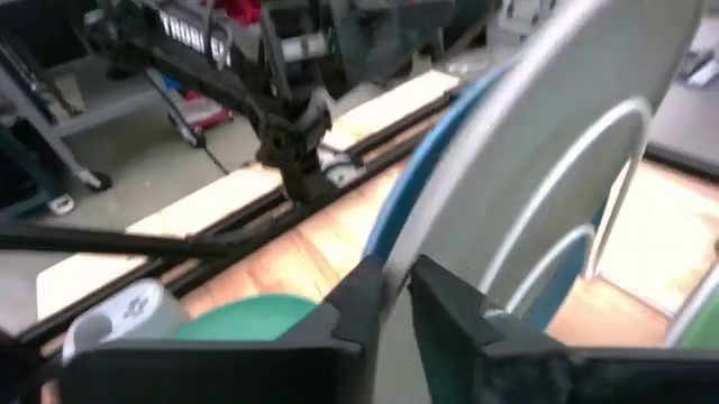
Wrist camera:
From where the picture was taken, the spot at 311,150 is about 17.9 inches away.
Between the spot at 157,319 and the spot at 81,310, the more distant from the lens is the spot at 81,310.
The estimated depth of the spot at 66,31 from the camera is 94.3 inches.
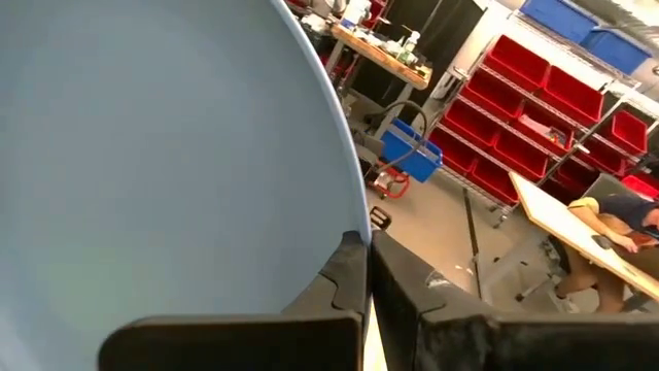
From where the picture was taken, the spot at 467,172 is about 130.5 inches away.
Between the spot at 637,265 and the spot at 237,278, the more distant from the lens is the spot at 637,265.
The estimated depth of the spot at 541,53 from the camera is 117.3 inches.
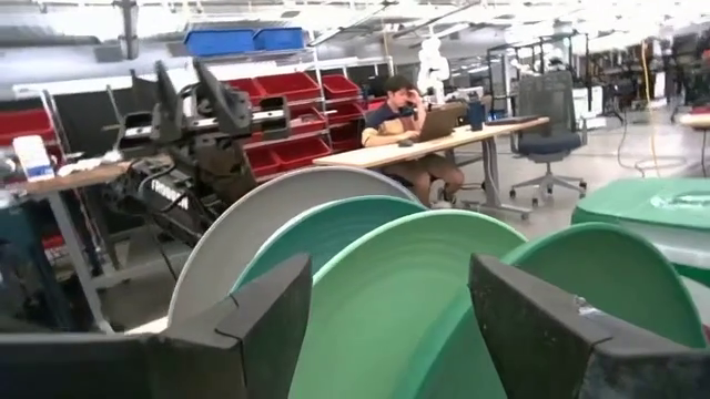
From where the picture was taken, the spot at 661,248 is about 10.3 inches away.
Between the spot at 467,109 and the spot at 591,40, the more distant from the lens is the spot at 591,40.
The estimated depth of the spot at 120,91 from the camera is 132.3 inches.
